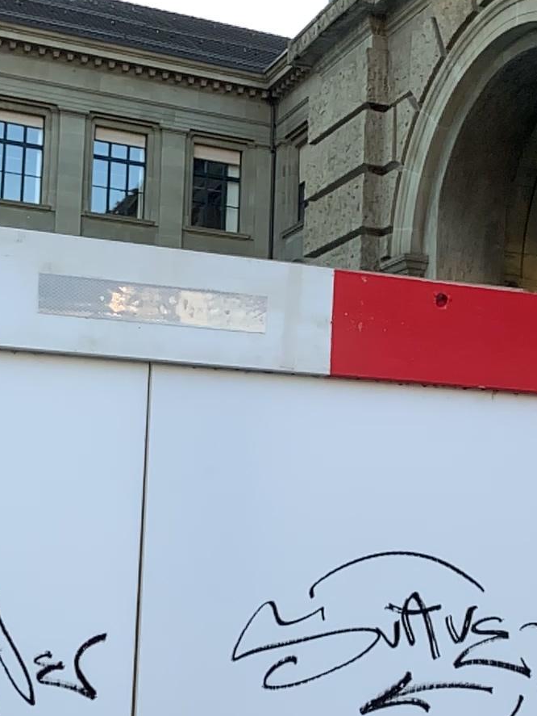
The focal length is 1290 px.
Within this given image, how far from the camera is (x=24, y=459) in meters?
1.63

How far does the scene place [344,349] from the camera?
5.79 ft

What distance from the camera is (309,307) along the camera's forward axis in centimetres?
176

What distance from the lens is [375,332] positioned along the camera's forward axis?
179cm

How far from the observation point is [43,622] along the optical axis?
1633 millimetres

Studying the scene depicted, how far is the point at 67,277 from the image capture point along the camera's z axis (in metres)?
1.64

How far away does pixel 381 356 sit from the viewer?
1782 millimetres
